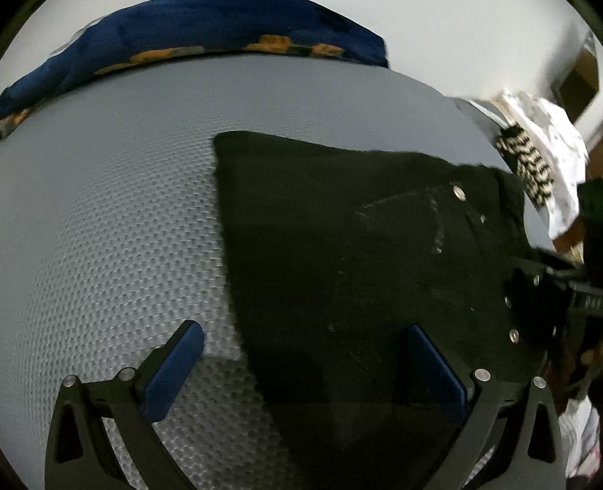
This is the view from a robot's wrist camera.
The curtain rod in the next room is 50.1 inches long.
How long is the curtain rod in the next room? The curtain rod in the next room is 50.1 inches long.
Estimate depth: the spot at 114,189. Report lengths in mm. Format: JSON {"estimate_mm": 134}
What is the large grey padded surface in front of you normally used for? It looks like a mattress, which is normally used for sleeping or lying on.
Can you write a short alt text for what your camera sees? A robot gripper reaches toward a dark garment lying on a grey textured surface, with a navy patterned cloth behind it.
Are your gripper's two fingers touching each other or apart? They are apart.
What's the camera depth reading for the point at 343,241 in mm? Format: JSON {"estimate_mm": 111}
